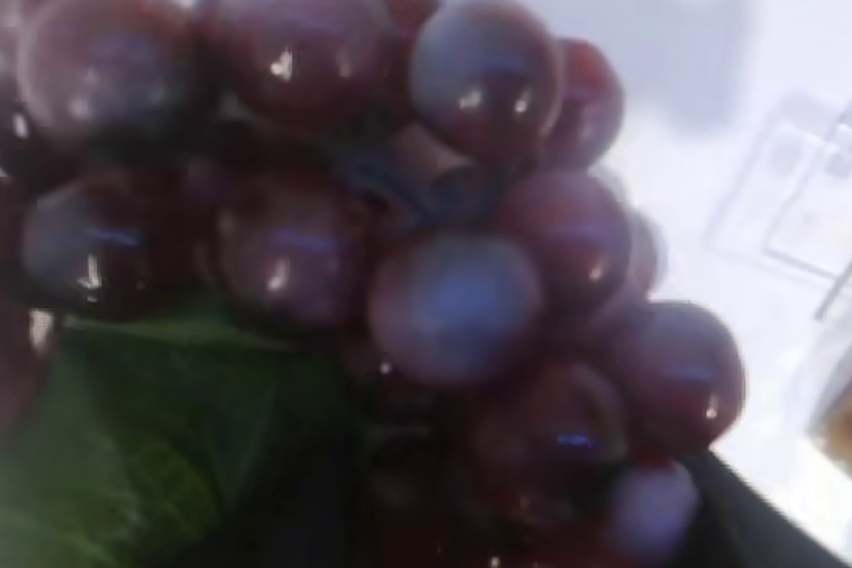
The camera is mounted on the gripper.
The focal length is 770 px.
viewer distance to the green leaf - 92 millimetres
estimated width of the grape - 19 millimetres
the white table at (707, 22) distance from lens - 121 millimetres
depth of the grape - 82 millimetres
